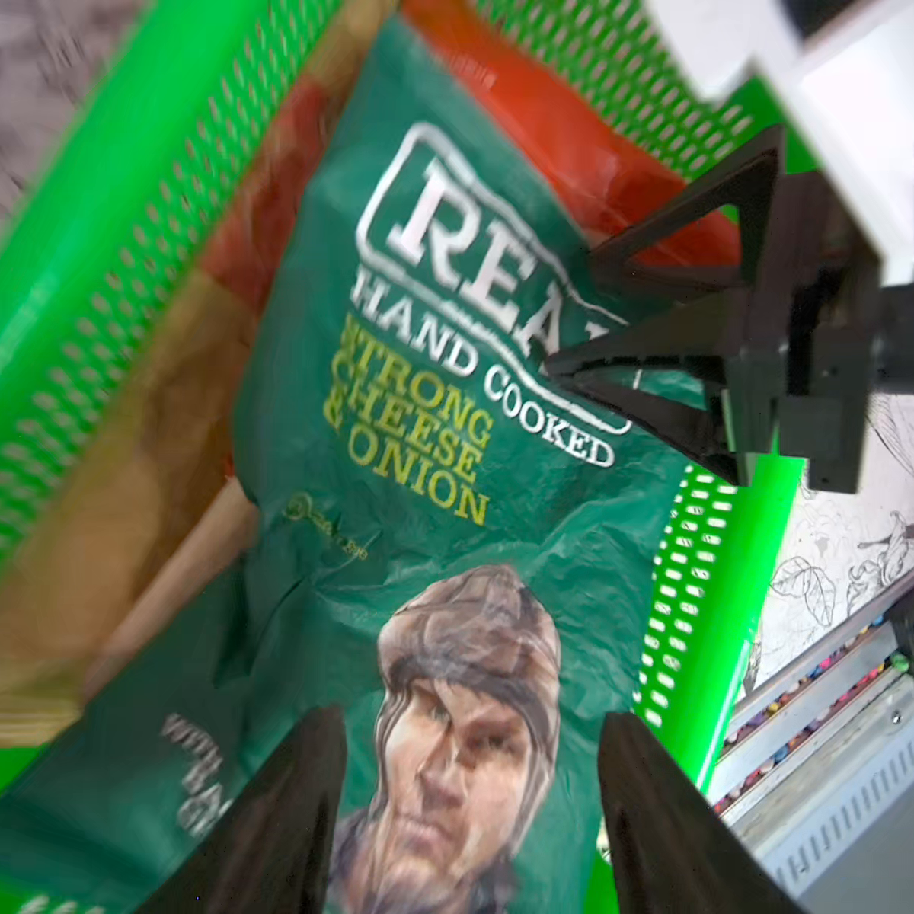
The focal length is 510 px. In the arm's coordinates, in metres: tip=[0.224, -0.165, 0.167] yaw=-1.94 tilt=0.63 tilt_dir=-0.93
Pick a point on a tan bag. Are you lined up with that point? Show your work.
Tan bag: pixel (84, 554)
Where the gripper would land, going straight down: (387, 624)
Offset right in the picture ≈ -0.092 m
Offset up in the picture ≈ 0.024 m
Picture right, in the arm's axes = (cos(yaw), sin(yaw)) = (cos(-1.94), sin(-1.94)) = (-0.361, -0.933)
Picture up, in the arm's axes = (-sin(yaw), cos(yaw)) = (0.933, -0.361)
Move = offset right × picture right + offset up × picture up = -0.092 × (-0.361, -0.933) + 0.024 × (0.933, -0.361) = (0.056, 0.077) m
Target = tip + move = (0.224, -0.165) + (0.056, 0.077) = (0.280, -0.088) m
Distance to move = √(0.056² + 0.077²) = 0.095 m
Lined up (within 0.02 m)? 0.095 ≥ 0.02, so no
